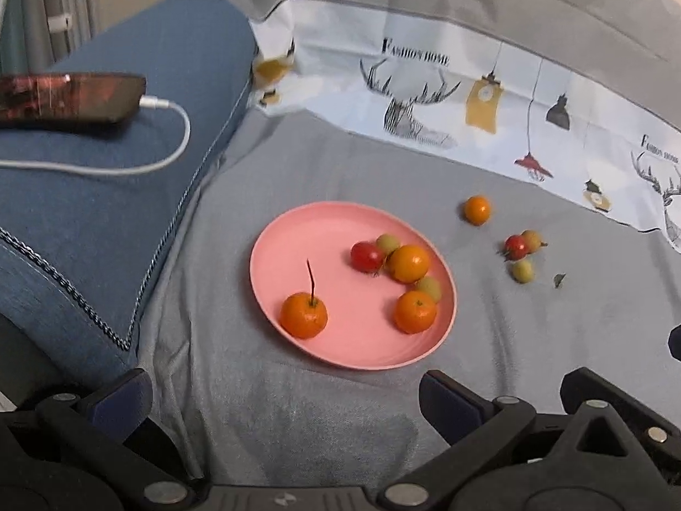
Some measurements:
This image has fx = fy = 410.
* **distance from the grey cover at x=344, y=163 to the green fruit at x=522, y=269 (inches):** 10.4
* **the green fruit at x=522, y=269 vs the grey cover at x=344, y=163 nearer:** green fruit
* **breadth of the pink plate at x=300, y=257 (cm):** 19.6
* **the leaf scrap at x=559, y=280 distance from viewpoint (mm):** 435
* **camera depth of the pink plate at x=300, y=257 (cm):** 40.3
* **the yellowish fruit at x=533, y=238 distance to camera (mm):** 455
